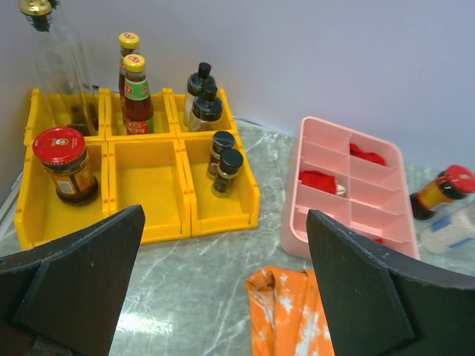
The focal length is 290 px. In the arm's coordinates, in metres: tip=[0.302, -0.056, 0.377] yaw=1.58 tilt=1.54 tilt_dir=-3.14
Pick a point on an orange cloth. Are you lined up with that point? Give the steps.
Orange cloth: at (289, 325)
Where the gripper would land, going straight down: (169, 334)
Offset right in the image ≈ 0.168 m
Offset up in the image ≈ 0.012 m
Image right, in the arm's axes = (cos(yaw), sin(yaw)) = (cos(1.58), sin(1.58)) = (-0.009, 1.000)
Image up, in the arm's axes = (-sin(yaw), cos(yaw)) = (-1.000, -0.009)
Move = offset right * image right + offset up * image up = 0.168 * (-0.009, 1.000) + 0.012 * (-1.000, -0.009) = (-0.014, 0.168) m
Target = tip + move = (0.302, -0.056) + (-0.014, 0.168) = (0.288, 0.112) m
Distance to move = sqrt((-0.014)^2 + 0.168^2) = 0.169 m
Lined up (within 0.02 m)? 0.169 >= 0.02, so no
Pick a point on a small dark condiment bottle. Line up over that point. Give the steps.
Small dark condiment bottle: at (231, 161)
Where the gripper would land, going straight down: (169, 334)
Offset right in the image ≈ 0.057 m
Offset up in the image ≈ 0.249 m
Image right, in the arm's axes = (cos(yaw), sin(yaw)) = (cos(1.58), sin(1.58)) = (-0.009, 1.000)
Image up, in the arm's axes = (-sin(yaw), cos(yaw)) = (-1.000, -0.009)
Move = offset right * image right + offset up * image up = 0.057 * (-0.009, 1.000) + 0.249 * (-1.000, -0.009) = (-0.250, 0.055) m
Target = tip + move = (0.302, -0.056) + (-0.250, 0.055) = (0.052, -0.001) m
Distance to move = sqrt((-0.250)^2 + 0.055^2) = 0.256 m
Already lined up (within 0.02 m)? 0.256 >= 0.02, so no
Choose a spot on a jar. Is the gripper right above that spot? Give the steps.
Jar: at (60, 147)
Where the gripper would land, going straight down: (169, 334)
Offset right in the image ≈ -0.192 m
Offset up in the image ≈ 0.199 m
Image right, in the arm's axes = (cos(yaw), sin(yaw)) = (cos(1.58), sin(1.58)) = (-0.009, 1.000)
Image up, in the arm's axes = (-sin(yaw), cos(yaw)) = (-1.000, -0.009)
Move = offset right * image right + offset up * image up = -0.192 * (-0.009, 1.000) + 0.199 * (-1.000, -0.009) = (-0.197, -0.194) m
Target = tip + move = (0.302, -0.056) + (-0.197, -0.194) = (0.105, -0.250) m
Distance to move = sqrt((-0.197)^2 + (-0.194)^2) = 0.276 m
Lined up (within 0.02 m)? 0.276 >= 0.02, so no
